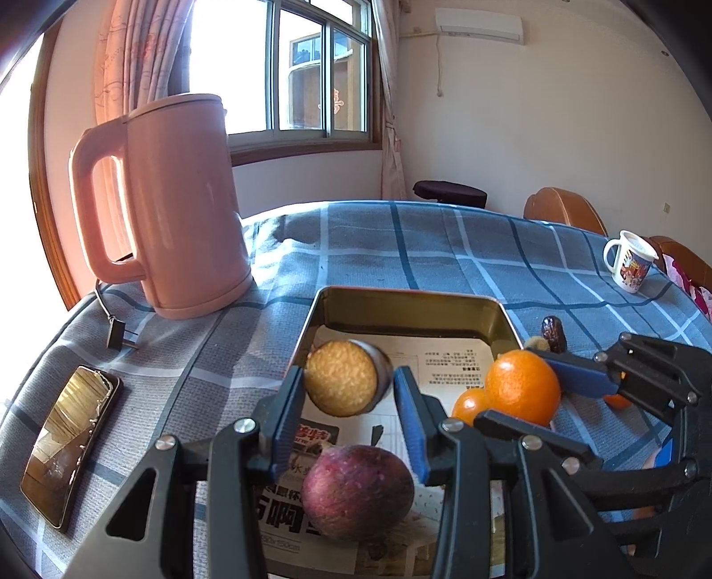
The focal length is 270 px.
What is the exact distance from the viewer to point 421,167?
2.289 meters

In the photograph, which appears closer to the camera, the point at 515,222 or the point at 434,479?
the point at 434,479

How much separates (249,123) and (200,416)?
4.585ft

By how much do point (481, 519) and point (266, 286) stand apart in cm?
30.7

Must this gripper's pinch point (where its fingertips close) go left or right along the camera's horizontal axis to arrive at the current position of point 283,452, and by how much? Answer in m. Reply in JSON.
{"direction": "left", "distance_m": 0.020}

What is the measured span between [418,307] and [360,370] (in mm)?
131

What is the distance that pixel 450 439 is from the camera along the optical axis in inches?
2.76

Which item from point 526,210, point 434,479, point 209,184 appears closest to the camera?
point 434,479

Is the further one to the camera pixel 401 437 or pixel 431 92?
pixel 431 92

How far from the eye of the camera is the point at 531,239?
1.253 ft

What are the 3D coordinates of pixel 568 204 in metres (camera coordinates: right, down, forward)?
(1.177, -0.534, 1.023)

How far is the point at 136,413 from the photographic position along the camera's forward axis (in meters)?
0.151

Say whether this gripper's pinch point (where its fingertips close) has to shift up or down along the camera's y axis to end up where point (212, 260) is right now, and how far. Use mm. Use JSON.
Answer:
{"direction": "up", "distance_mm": 81}

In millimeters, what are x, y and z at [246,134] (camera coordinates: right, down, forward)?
(-475, -797, 1032)

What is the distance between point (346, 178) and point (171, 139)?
1810 mm

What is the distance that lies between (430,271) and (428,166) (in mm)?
2396

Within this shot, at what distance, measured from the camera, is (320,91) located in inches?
55.33

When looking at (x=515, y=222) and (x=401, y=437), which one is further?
(x=515, y=222)

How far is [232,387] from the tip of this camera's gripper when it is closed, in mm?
107

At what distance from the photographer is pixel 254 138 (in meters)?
1.085

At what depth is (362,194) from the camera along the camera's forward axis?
6.827 feet

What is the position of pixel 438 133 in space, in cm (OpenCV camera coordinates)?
(82.9, -157.3, 205.1)

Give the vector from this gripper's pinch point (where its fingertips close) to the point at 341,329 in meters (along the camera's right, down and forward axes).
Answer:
(-0.005, -0.013, 0.108)

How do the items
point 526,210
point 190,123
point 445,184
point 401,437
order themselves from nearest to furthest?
1. point 401,437
2. point 190,123
3. point 526,210
4. point 445,184

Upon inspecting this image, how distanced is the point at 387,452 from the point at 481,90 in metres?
2.738

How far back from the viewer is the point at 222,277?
0.270 m

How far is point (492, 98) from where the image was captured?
161.7cm
